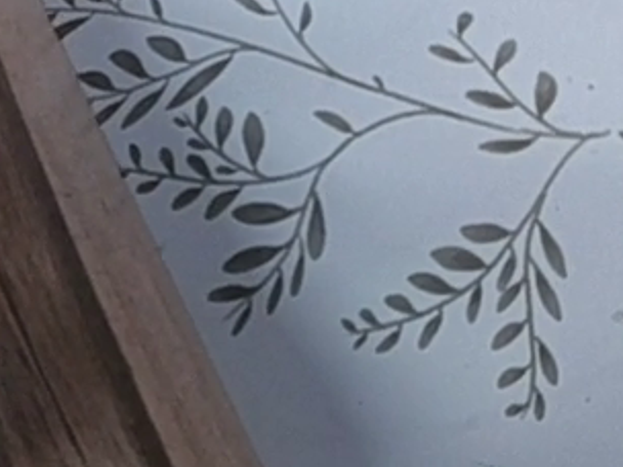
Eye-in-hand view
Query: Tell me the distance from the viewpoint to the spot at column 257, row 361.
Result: 9.6 cm
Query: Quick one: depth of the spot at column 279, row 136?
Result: 10.0 cm
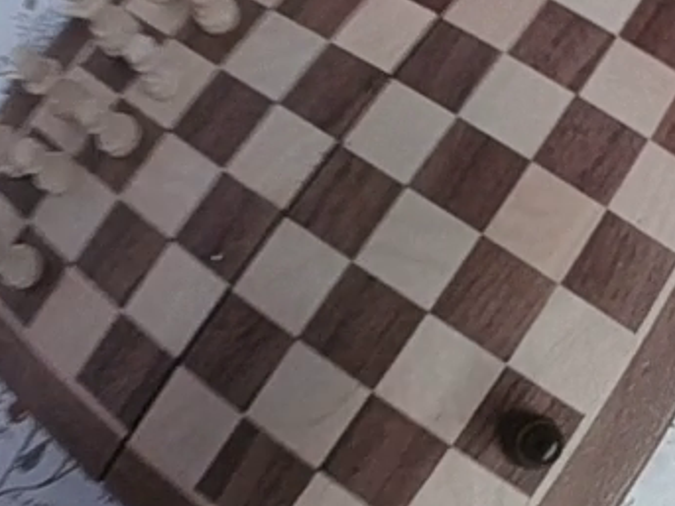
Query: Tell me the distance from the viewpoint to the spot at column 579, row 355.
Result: 19.7 cm
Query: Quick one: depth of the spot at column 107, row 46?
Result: 25.2 cm
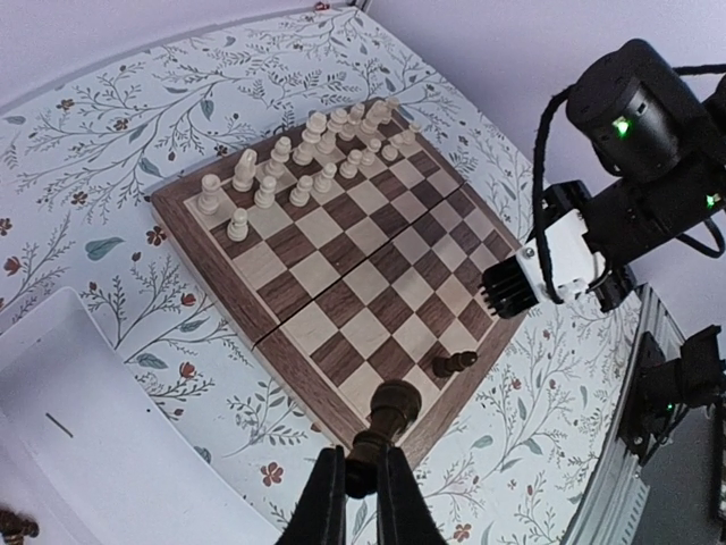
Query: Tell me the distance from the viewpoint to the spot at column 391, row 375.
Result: 27.9 cm
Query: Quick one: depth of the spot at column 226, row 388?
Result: 25.3 cm
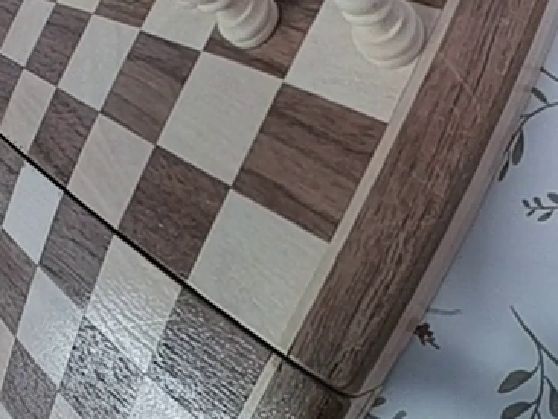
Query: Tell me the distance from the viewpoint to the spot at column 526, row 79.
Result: 10.9 cm
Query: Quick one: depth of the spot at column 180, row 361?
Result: 12.9 cm
